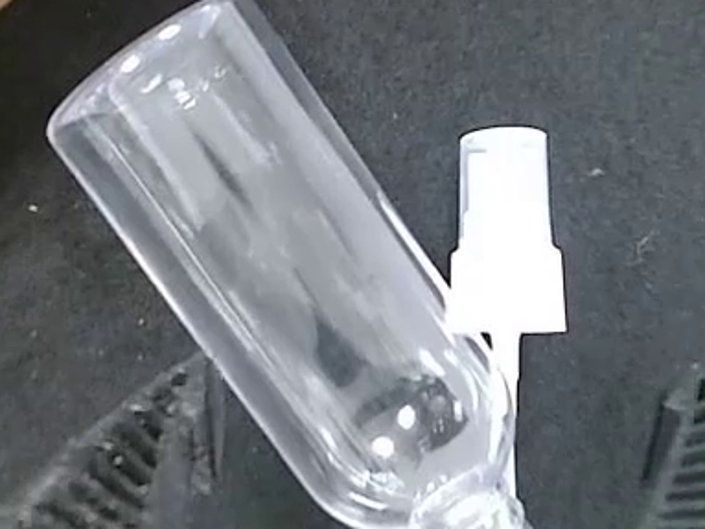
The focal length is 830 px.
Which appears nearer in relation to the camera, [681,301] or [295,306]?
[295,306]

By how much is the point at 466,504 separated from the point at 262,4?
4.29 inches

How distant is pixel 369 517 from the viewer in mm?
150

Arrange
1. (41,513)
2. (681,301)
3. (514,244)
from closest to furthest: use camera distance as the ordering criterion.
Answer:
1. (41,513)
2. (514,244)
3. (681,301)

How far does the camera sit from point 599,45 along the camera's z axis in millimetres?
207

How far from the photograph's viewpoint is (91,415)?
0.16 m

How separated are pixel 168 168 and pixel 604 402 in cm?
12.4

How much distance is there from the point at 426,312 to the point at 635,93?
0.324 ft

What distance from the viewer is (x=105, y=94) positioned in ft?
0.42

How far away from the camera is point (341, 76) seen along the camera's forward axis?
7.21 inches

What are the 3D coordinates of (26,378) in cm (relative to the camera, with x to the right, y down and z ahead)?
(-6.1, 2.2, 15.4)

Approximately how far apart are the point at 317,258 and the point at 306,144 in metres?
0.02

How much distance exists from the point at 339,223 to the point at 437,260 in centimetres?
5.3

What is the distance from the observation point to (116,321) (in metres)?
0.16

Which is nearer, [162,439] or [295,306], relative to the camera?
[162,439]

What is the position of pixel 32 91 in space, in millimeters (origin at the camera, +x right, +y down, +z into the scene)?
(-62, -33, 158)

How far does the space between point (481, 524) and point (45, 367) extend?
0.283ft

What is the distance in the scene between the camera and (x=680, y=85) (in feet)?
0.71

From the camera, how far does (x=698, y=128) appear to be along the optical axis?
21.7cm

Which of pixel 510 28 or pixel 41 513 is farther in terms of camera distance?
pixel 510 28

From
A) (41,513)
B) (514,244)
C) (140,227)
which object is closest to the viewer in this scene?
(41,513)

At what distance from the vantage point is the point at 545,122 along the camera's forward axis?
20.1 cm

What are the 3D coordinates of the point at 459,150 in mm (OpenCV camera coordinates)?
(24, -26, 191)
